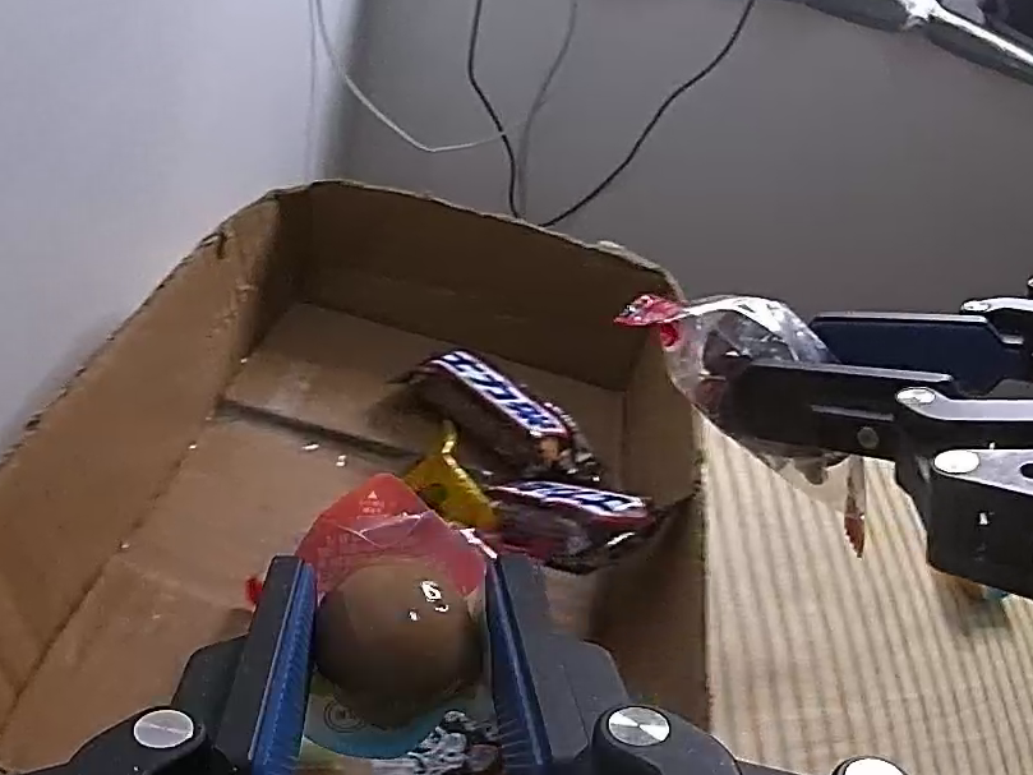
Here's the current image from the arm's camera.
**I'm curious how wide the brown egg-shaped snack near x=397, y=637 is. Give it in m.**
The brown egg-shaped snack near x=397, y=637: about 0.023 meters.

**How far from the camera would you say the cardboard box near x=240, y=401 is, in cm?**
Maybe 29.1 centimeters.

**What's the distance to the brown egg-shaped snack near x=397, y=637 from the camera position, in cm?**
10.6 centimeters or so.

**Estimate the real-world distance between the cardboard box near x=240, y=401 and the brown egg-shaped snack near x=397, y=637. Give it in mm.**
196 millimeters or so.

